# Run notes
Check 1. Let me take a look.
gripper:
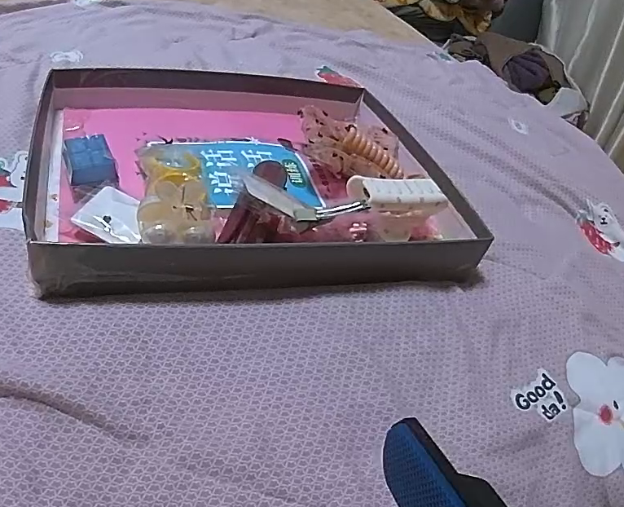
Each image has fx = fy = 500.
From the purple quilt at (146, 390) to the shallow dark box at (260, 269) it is 9.2 centimetres.
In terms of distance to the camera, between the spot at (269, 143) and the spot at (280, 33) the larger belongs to the spot at (280, 33).
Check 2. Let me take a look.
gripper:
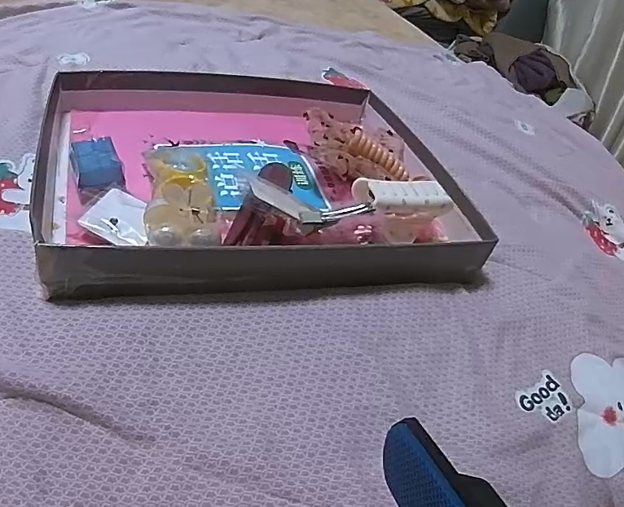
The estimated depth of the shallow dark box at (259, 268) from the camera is 27.4 centimetres.
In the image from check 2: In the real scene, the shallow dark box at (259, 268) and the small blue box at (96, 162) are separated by 12.9 centimetres, point to point.
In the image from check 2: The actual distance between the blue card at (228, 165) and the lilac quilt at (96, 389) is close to 21.2 centimetres.
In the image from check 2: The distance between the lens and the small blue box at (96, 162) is 29.7 centimetres.
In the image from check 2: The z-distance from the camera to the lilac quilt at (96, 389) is 20.9 centimetres.
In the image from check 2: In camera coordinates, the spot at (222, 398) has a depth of 22.9 centimetres.
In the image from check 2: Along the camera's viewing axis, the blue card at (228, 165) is 37.2 centimetres out.
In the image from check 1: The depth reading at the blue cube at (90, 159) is 29.3 centimetres.
